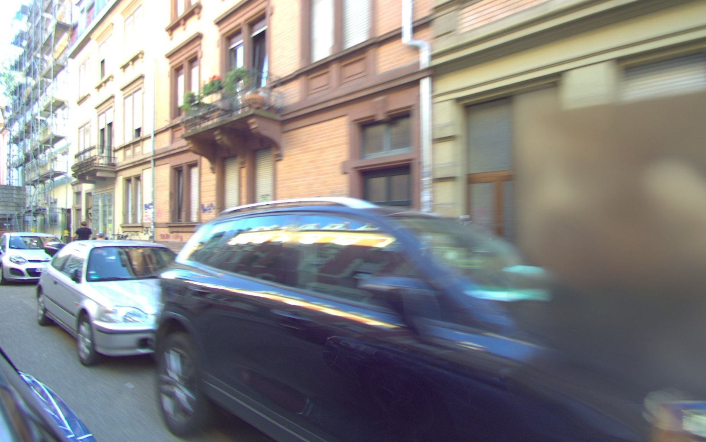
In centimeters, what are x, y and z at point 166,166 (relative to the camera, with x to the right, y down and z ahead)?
(-662, -188, 1305)

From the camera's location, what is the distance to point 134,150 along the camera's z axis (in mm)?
15147

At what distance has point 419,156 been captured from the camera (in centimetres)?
647

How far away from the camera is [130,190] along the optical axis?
52.5 ft

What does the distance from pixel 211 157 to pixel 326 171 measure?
15.1 ft

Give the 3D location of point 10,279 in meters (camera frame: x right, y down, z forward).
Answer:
(-9.10, 1.51, 9.72)

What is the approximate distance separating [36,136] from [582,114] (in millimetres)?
30532

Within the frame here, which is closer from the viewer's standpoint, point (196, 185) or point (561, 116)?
point (561, 116)

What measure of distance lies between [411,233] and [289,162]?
290 inches

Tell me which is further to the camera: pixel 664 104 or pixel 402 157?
pixel 402 157

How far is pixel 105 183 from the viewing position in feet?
56.7

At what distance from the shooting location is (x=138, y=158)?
14.7 m

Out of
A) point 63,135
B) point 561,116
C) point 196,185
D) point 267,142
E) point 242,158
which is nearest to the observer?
point 561,116

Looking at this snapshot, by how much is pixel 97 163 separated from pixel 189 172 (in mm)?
9353

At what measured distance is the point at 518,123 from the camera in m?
5.70

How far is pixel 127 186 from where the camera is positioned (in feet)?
52.1

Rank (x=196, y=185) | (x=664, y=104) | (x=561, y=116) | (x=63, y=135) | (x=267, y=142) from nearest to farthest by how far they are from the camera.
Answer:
(x=664, y=104)
(x=561, y=116)
(x=267, y=142)
(x=196, y=185)
(x=63, y=135)

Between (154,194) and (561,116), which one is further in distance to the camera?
(154,194)

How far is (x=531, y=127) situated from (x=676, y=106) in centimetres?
166

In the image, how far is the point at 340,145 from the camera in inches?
304

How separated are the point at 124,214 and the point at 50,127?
15396 millimetres

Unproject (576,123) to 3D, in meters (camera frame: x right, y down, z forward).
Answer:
(2.99, -1.27, 5.01)

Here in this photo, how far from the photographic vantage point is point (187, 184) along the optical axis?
1222 cm
